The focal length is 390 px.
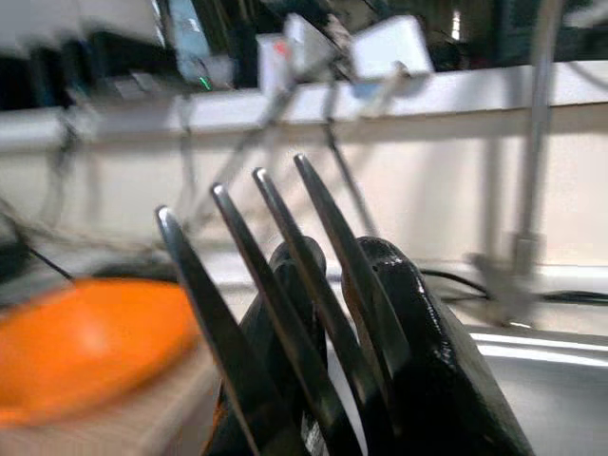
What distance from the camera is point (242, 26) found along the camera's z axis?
0.465 m

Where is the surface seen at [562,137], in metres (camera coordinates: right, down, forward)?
(0.248, -0.085, 0.365)

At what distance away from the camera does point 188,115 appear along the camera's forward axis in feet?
1.444

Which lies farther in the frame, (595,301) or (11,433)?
(595,301)

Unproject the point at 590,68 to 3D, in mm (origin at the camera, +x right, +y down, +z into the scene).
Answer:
(247, -136, 329)

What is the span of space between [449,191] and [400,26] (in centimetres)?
17.5

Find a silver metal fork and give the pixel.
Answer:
[276, 286]

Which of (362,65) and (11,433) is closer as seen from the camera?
(11,433)

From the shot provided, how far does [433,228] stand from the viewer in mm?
430

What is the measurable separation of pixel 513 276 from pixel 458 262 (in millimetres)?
91

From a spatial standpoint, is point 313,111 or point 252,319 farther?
point 313,111

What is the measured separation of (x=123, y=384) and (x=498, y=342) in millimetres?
318

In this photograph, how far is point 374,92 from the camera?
1.196 ft

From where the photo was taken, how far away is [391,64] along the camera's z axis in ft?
1.137

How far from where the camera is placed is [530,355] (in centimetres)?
33.8

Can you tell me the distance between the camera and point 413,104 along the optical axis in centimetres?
36.9

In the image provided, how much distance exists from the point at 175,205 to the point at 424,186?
315 millimetres

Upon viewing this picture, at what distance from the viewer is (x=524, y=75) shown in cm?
33.7
